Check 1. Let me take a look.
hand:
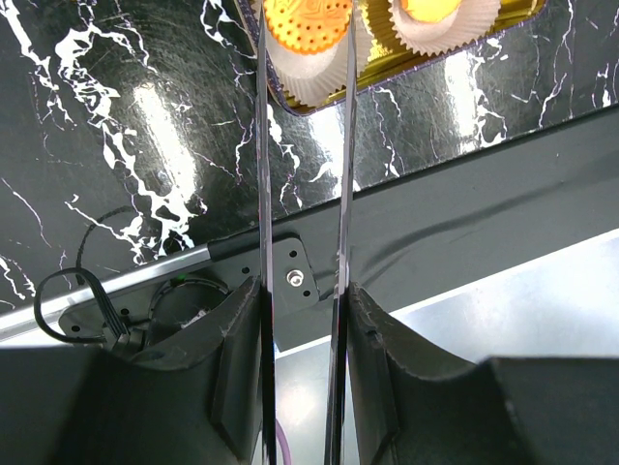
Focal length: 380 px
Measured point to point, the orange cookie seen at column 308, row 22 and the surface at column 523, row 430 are 21.1 cm apart.
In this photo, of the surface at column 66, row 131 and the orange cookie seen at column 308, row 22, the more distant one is the surface at column 66, row 131.
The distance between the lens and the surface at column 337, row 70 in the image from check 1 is 24.5 cm.
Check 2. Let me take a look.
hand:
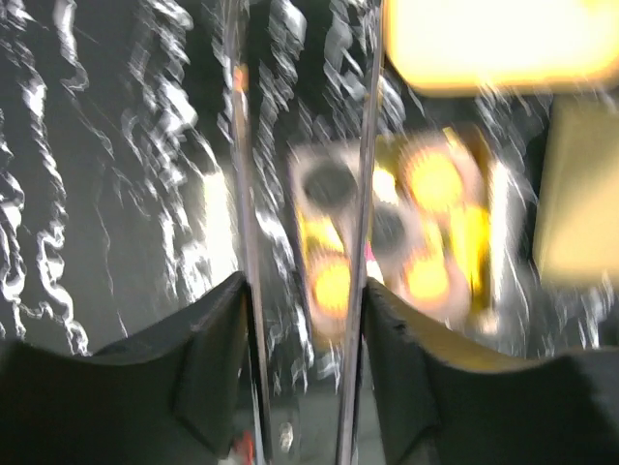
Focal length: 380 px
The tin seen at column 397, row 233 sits 35.4 cm from the camera.
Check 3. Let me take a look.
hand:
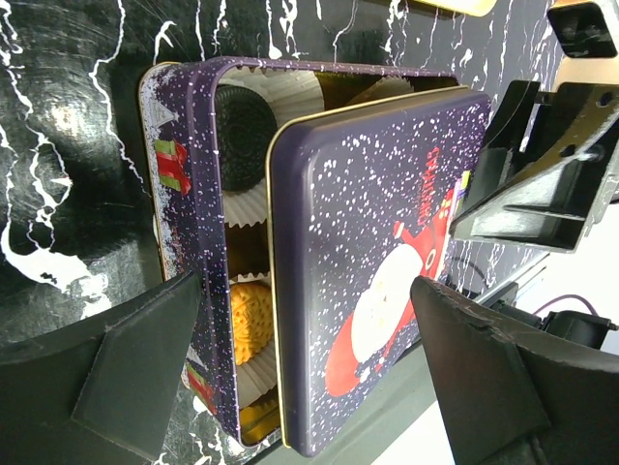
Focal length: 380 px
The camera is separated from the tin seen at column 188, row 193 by 13.7 cm.
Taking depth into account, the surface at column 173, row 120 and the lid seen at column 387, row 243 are 10.5 cm apart.
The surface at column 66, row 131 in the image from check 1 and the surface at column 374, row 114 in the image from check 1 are 21.4 cm apart.
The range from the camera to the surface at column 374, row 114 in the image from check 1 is 28.3 cm.
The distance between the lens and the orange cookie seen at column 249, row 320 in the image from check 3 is 16.6 cm.
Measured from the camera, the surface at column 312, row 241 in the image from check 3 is 13.2 cm away.
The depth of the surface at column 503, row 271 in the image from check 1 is 36.5 cm.
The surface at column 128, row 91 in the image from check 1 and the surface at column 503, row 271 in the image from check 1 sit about 35.4 cm from each other.
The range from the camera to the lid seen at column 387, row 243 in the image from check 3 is 17.6 cm.
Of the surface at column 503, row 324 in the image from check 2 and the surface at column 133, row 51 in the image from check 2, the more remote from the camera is the surface at column 503, row 324 in the image from check 2.
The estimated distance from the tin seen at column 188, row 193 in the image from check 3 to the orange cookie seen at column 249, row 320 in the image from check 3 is 6.2 cm.
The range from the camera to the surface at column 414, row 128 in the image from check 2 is 35.6 cm.
